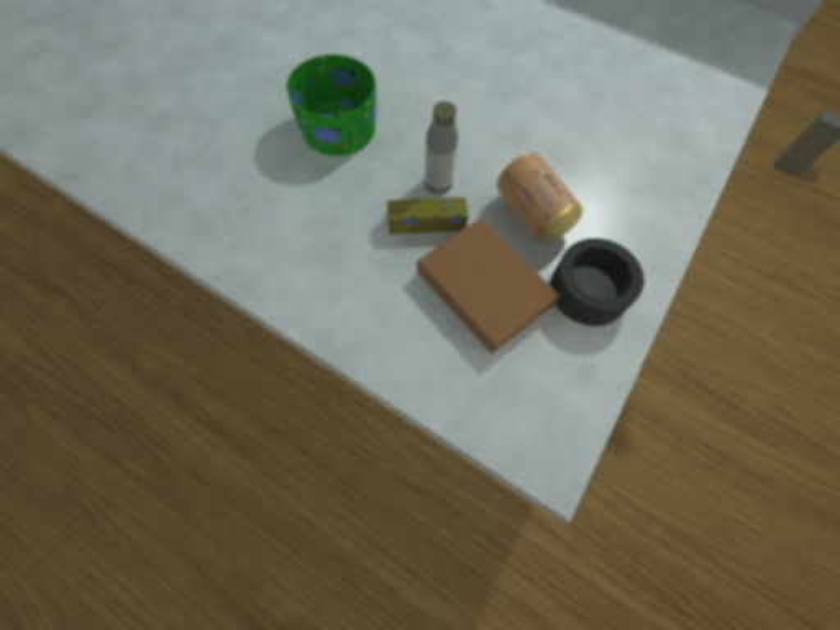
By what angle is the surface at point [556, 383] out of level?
0°.
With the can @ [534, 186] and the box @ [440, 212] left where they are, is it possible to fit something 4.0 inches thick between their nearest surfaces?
No.
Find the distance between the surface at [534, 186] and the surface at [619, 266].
6.1 inches.
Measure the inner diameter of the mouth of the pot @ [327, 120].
5.0 inches.
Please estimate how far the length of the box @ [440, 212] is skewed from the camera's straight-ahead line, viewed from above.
82°.
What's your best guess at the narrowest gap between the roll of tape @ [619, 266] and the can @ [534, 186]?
1.3 inches.
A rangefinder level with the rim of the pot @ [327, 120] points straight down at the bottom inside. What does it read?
2.9 inches.
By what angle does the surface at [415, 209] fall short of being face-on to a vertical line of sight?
1°.
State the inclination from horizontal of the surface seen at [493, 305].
0°.
